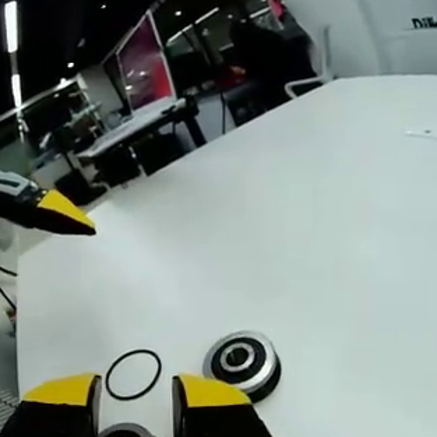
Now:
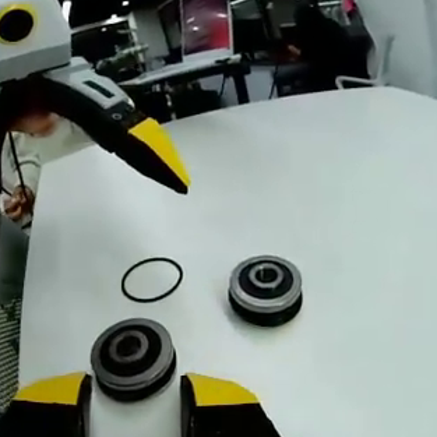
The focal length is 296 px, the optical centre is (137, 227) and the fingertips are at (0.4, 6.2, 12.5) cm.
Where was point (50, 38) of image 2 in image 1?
out of view
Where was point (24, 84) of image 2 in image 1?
out of view
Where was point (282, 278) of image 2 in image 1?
[254, 356]
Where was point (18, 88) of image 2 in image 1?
out of view
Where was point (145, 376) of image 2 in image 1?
out of view
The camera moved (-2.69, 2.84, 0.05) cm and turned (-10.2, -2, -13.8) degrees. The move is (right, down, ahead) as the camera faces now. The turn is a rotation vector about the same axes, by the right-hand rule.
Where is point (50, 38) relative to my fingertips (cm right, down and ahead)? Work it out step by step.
Match in image 1: out of view, so can't triangulate
Depth by eye ≈ 15.9 cm
Right of the camera ≈ -5.7 cm
Down from the camera ≈ -12.4 cm
Offset = (right, down, depth) - fingertips = (-5.7, -12.4, 15.9) - (0.4, 6.2, 12.5) = (-6.1, -18.6, 3.4) cm
Would closing now pinch that exact spot? no
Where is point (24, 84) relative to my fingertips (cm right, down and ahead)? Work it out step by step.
Match in image 1: out of view, so can't triangulate
Depth by eye ≈ 18.1 cm
Right of the camera ≈ -8.0 cm
Down from the camera ≈ -10.1 cm
Offset = (right, down, depth) - fingertips = (-8.0, -10.1, 18.1) - (0.4, 6.2, 12.5) = (-8.4, -16.3, 5.6) cm
Would closing now pinch that exact spot? no
